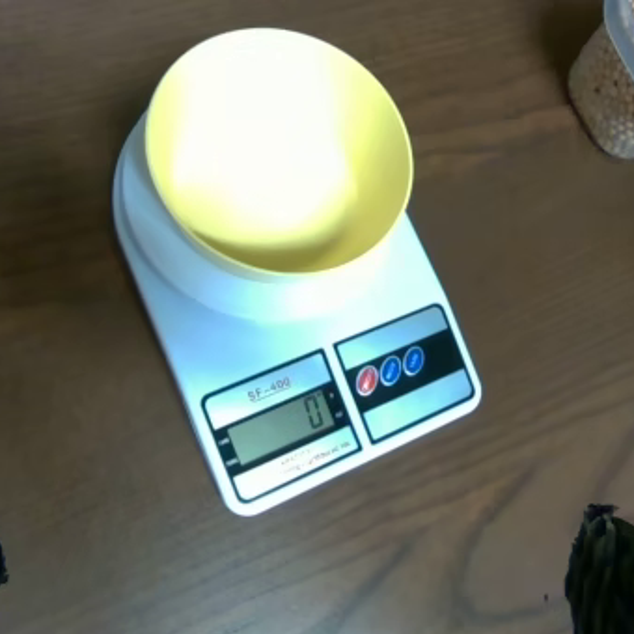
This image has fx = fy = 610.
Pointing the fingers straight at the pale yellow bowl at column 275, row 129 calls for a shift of 0.3 in to the left and 1.2 in up.
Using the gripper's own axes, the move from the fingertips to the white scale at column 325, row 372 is 0.7 in to the right, 3.1 in down and 7.7 in forward.
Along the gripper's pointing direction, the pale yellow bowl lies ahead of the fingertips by 9.8 in.
